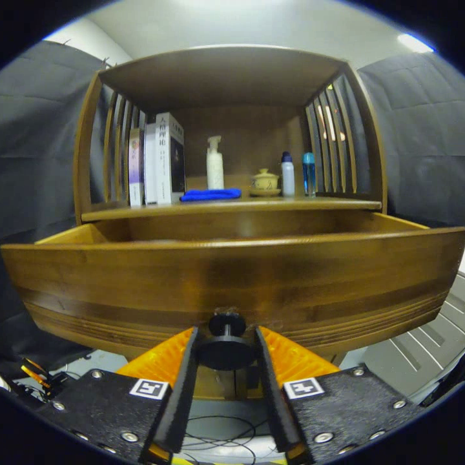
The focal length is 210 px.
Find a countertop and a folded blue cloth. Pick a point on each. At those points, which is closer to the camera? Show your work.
Countertop: pixel (323, 204), depth ~ 29.1 cm
Folded blue cloth: pixel (210, 195), depth ~ 48.5 cm
Depths: 29.1 < 48.5
Answer: countertop
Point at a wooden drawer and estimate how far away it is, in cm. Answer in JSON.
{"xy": [233, 274], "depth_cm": 14.1}
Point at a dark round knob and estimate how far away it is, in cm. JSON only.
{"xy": [227, 342], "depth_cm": 11.1}
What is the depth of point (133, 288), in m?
0.147
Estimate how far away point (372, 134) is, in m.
0.261
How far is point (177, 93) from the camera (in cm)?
43.6
